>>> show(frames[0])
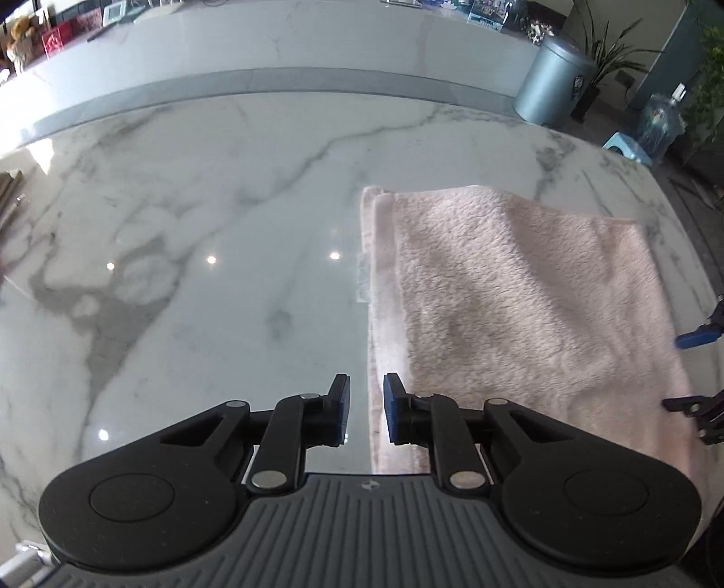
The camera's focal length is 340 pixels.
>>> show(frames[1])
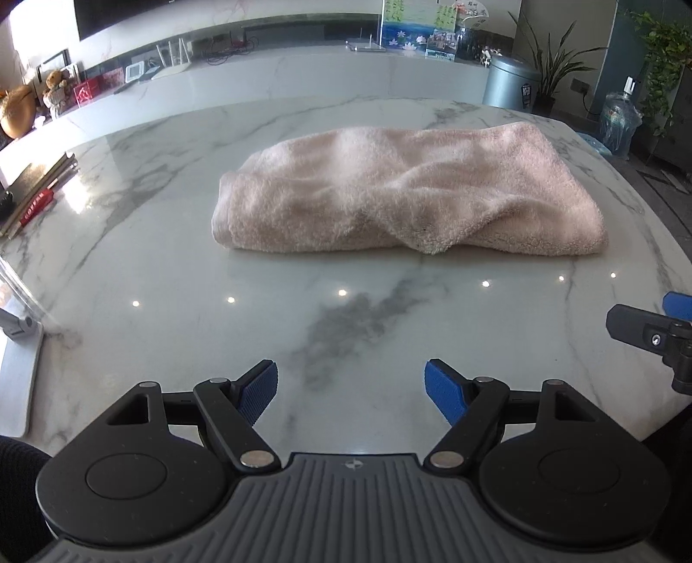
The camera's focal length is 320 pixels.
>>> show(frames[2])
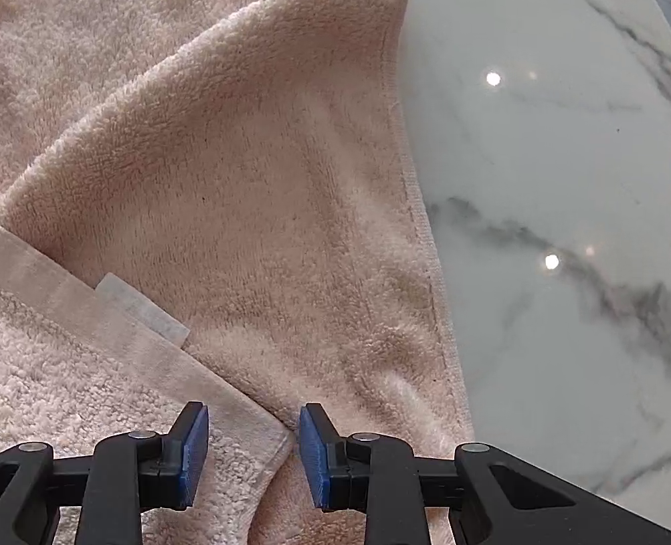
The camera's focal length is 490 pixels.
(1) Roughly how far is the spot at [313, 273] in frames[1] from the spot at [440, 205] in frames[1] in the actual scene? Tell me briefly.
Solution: roughly 0.103 m
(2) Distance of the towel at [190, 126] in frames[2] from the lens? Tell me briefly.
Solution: About 0.171 m from the camera.
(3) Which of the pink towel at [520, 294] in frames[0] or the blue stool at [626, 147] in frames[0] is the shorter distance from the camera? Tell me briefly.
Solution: The pink towel, by the look of it.
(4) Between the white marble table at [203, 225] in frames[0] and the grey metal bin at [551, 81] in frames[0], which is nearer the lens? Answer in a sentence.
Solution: The white marble table is closest.
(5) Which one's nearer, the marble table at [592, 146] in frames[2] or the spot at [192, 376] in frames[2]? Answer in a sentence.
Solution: The nearer one is the spot at [192, 376] in frames[2].
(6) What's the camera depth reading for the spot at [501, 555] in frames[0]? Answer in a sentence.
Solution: Its depth is about 0.039 m.
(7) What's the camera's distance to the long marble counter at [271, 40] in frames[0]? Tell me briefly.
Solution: Estimated at 0.935 m.
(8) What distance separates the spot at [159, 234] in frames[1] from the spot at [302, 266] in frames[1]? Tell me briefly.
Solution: About 0.145 m apart.
